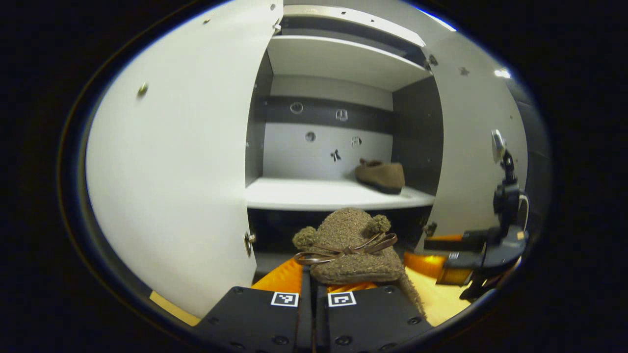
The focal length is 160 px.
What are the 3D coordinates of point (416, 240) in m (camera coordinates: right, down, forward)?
(0.322, 0.222, 0.378)

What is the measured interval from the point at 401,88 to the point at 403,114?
14.6 cm

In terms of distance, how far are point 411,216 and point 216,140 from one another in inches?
21.86

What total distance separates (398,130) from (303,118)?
37.4cm

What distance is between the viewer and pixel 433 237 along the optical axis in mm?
305

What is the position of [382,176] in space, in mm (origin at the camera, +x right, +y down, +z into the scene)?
(184, -6, 389)

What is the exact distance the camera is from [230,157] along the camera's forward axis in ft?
0.675

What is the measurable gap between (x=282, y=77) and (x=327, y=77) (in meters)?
0.176

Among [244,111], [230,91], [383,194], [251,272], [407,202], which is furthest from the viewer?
[383,194]

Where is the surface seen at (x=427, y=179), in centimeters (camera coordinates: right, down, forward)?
(34.5, 0.4, 38.4)

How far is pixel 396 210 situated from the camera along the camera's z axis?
1.729 ft

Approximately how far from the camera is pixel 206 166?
14.1 centimetres

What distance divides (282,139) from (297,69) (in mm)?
313

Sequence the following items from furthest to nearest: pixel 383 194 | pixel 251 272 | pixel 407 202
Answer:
pixel 383 194
pixel 407 202
pixel 251 272

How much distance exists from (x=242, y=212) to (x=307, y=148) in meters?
0.369

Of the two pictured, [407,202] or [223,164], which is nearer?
[223,164]

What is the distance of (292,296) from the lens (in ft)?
0.204

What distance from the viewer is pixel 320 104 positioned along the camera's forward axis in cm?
51.8

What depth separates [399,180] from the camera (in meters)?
0.364

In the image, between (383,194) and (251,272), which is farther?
(383,194)

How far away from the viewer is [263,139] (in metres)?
0.508

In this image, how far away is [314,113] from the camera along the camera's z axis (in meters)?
0.524

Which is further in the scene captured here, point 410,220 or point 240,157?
point 410,220
